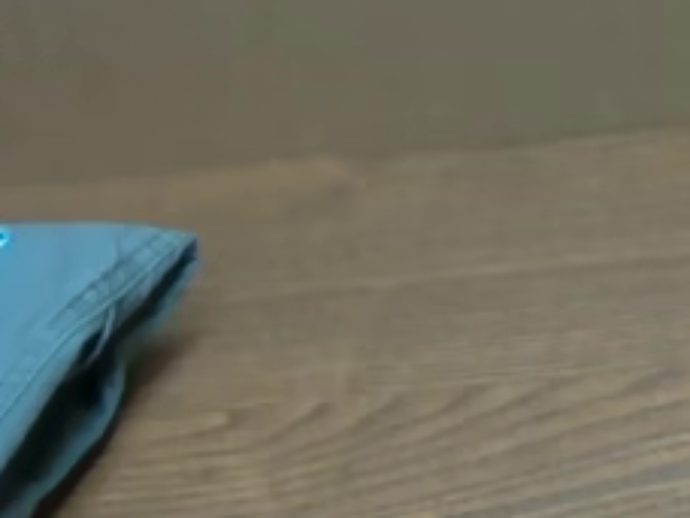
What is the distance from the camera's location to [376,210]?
55.1 cm

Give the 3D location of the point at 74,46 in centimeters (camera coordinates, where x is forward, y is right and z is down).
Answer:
(60.0, -14.7, -11.9)

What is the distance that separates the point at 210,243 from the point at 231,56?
118mm

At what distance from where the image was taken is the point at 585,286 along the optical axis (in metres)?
0.452

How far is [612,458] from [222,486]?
14.2 cm

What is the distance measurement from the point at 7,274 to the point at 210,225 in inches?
6.74

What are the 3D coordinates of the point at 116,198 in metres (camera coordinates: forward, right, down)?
(0.614, -0.128, -0.035)

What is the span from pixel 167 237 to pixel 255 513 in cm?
12.7

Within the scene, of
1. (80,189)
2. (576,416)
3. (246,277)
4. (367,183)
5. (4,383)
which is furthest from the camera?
(80,189)

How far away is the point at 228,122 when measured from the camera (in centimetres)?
61.6

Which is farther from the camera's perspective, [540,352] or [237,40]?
[237,40]

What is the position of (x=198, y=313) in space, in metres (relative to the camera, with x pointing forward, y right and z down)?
(0.485, -0.065, 0.026)

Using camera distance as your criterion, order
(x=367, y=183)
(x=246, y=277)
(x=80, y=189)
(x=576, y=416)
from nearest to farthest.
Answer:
(x=576, y=416) < (x=246, y=277) < (x=367, y=183) < (x=80, y=189)

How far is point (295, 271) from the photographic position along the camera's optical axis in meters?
0.506

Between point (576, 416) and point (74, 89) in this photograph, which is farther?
point (74, 89)

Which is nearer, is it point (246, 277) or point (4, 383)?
point (4, 383)

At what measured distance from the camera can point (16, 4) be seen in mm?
589

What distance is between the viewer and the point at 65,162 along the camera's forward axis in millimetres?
639

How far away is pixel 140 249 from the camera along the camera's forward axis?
414mm

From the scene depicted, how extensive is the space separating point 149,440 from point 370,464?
9.1 cm

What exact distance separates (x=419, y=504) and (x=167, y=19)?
34.7 cm

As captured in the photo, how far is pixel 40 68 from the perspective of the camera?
1.996ft

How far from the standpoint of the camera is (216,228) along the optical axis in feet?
1.837
